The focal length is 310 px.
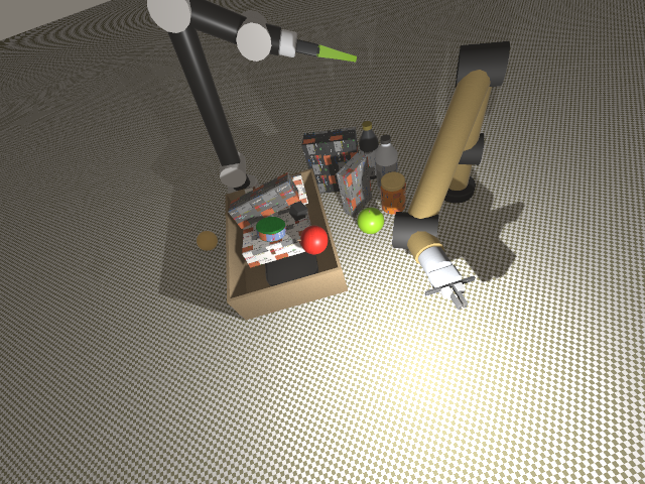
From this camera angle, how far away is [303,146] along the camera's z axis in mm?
947

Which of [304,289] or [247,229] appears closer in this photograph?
[304,289]

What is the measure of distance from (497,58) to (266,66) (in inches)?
59.50

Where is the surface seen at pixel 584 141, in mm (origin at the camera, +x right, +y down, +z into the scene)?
(844, -324, 1003)

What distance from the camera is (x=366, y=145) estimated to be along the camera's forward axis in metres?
0.984

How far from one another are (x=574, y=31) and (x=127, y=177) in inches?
82.87

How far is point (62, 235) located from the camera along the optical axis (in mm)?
1265

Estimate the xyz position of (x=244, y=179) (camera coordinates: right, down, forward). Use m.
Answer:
(-0.276, -0.219, 1.096)

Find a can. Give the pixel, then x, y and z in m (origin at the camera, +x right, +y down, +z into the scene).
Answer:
[270,229], at (-0.146, -0.035, 0.872)

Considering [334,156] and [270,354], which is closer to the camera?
[270,354]

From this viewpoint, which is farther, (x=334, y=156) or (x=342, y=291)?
(x=334, y=156)

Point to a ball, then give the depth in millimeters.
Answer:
(207,240), 1006 millimeters

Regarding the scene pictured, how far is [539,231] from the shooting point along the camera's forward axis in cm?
85.1

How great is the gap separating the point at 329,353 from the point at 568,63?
4.853 ft

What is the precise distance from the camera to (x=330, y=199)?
3.549 ft

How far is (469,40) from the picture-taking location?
4.956ft

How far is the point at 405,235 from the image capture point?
662mm

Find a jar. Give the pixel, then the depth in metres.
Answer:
(393,193), 0.905 metres

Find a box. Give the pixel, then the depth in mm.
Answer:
(355, 185), 924 mm

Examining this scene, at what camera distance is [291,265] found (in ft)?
3.096

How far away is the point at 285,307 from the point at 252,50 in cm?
68.8
